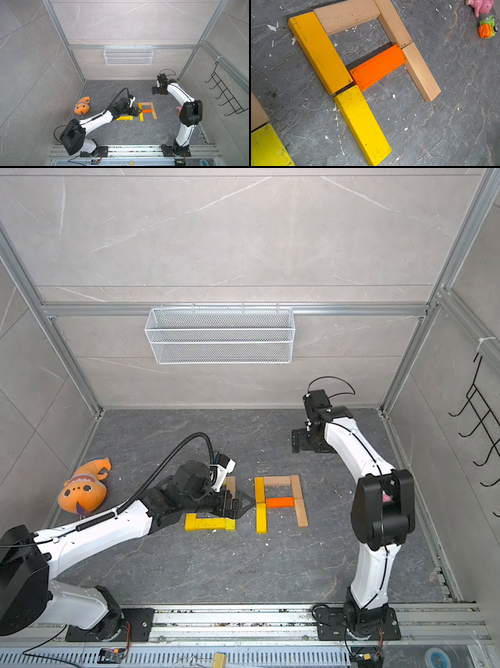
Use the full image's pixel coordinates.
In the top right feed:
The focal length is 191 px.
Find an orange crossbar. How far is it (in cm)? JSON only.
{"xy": [379, 67], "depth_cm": 25.8}
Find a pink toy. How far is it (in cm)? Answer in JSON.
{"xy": [479, 3], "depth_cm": 43.7}
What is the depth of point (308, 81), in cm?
21.7
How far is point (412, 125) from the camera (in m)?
0.284
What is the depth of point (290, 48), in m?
0.215
